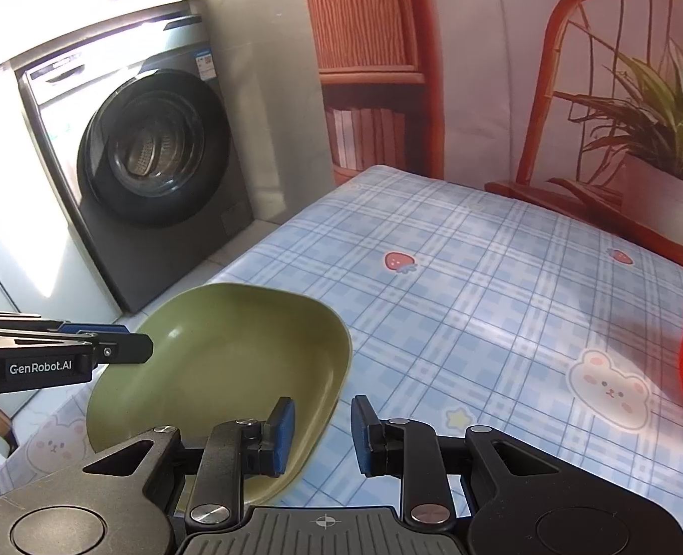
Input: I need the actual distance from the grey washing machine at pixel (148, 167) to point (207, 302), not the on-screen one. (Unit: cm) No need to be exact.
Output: Around 101 centimetres, point to point.
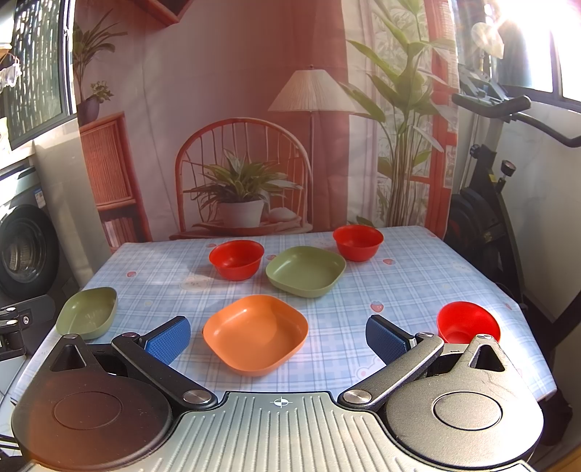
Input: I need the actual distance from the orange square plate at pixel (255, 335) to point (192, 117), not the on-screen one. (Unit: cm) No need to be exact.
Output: Around 61 centimetres, point to point.
